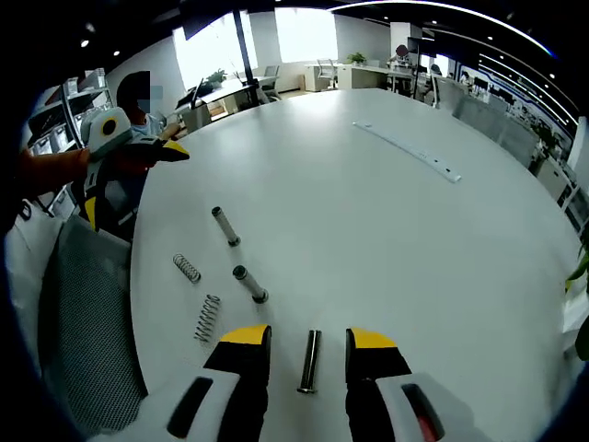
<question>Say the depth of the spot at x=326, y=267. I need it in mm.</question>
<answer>About 205 millimetres from the camera.</answer>
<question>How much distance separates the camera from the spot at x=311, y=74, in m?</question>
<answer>3.250 metres from the camera.</answer>
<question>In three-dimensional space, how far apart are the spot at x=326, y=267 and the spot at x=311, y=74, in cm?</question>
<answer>My estimate is 473.6 centimetres.</answer>
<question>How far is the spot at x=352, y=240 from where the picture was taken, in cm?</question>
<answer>Around 22.2 centimetres.</answer>
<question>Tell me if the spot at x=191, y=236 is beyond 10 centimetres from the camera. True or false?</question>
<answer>true</answer>
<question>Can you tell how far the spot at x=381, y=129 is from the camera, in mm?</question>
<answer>Roughly 417 millimetres.</answer>
